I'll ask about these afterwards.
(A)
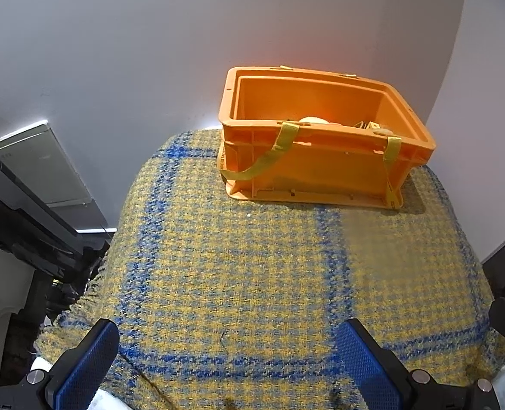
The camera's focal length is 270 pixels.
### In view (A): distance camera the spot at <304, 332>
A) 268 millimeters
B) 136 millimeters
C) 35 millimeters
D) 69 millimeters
A)

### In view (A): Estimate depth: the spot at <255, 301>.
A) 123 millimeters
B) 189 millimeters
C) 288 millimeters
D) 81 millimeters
C)

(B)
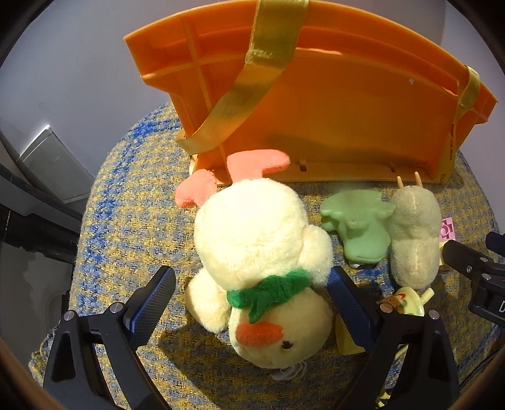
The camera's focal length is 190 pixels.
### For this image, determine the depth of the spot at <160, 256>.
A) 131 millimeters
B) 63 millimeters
A)

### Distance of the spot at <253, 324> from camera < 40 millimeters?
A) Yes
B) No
B)

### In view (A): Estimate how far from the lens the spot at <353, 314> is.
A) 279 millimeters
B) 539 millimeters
A)

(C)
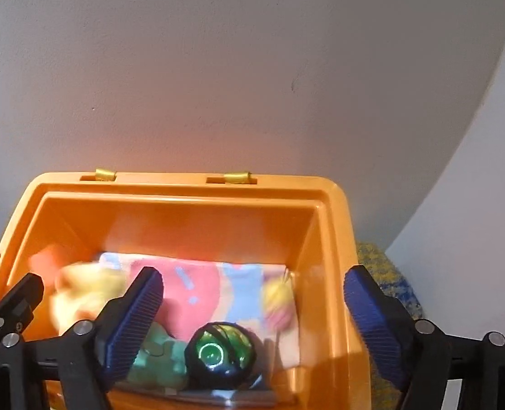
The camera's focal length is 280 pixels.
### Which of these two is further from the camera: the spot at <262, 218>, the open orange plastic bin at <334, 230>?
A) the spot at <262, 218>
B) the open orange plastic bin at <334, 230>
A)

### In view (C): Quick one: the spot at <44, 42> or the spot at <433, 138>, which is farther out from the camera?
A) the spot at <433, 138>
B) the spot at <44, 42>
A)

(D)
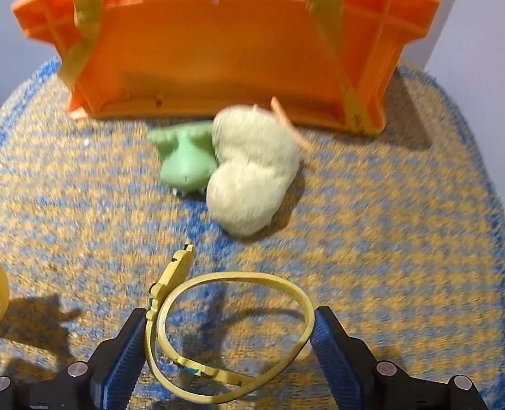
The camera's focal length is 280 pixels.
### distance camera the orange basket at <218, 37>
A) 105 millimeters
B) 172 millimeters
B)

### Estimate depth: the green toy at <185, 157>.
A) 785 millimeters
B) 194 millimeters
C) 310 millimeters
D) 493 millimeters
B)

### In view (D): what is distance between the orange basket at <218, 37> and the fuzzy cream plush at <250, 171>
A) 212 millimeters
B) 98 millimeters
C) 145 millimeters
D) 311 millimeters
B)

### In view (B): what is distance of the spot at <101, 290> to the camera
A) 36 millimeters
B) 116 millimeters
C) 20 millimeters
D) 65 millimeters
B)

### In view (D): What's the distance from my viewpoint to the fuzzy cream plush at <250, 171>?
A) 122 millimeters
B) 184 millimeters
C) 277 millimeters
B)

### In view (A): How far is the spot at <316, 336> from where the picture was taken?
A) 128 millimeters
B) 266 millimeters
B)

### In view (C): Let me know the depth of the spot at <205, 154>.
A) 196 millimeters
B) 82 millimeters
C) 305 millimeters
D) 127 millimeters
C)

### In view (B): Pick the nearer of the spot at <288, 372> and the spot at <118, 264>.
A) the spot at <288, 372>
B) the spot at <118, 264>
A)

